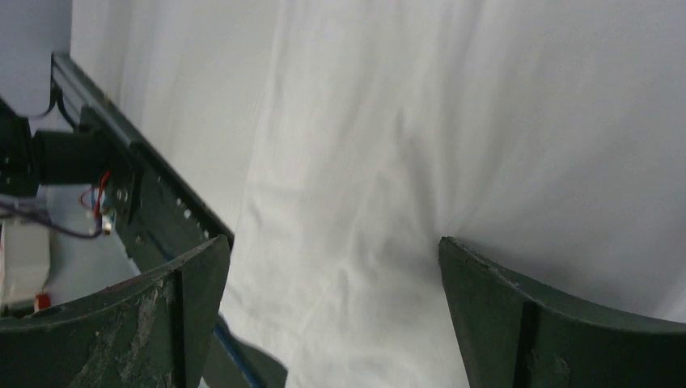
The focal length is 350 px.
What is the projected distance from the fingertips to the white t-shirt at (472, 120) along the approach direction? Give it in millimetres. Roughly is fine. 32 millimeters
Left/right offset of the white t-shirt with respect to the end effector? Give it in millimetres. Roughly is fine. 56 millimeters to the right
